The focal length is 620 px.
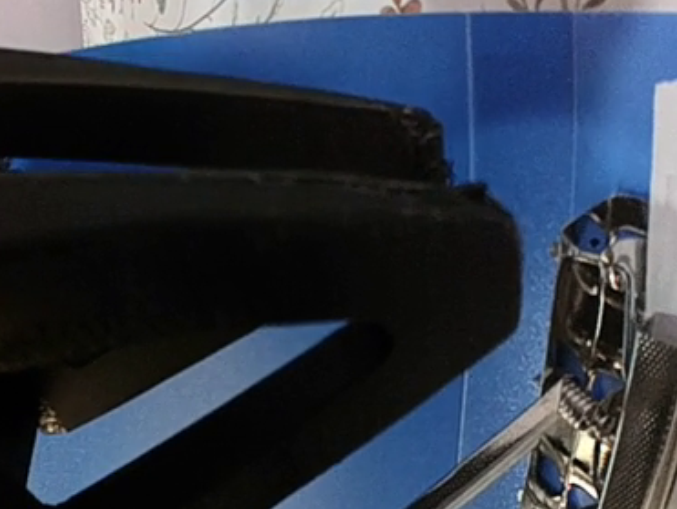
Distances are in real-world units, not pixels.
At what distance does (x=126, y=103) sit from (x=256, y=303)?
0.033 metres

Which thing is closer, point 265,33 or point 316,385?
point 316,385

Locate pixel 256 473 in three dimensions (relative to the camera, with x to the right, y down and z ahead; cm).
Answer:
(-0.8, 2.2, 5.9)

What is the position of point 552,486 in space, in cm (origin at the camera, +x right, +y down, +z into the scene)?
(3.8, 4.0, 10.0)

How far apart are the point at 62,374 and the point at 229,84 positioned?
52 millimetres

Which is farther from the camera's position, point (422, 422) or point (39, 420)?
point (422, 422)

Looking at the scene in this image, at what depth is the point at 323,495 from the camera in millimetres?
130

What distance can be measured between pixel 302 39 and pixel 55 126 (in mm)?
48

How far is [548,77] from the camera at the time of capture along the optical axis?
0.304 feet

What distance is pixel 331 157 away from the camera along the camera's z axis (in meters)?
0.075

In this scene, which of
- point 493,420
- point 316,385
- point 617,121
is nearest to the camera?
point 316,385

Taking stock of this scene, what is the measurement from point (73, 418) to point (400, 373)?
61 millimetres

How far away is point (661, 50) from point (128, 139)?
0.071m

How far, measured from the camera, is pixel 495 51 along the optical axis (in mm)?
97

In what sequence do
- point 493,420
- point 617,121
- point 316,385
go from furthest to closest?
point 493,420 → point 617,121 → point 316,385

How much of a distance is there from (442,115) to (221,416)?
6.4 centimetres

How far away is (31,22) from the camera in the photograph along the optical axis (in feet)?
1.665

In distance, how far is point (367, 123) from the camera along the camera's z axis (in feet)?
0.241

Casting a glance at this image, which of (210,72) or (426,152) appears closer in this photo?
(426,152)

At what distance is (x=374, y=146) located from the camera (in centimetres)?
7.5

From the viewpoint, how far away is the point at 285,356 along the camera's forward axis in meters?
0.120

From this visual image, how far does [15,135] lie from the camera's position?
0.067 m

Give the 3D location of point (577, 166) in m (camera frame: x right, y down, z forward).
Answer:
(0.037, -0.014, 0.092)
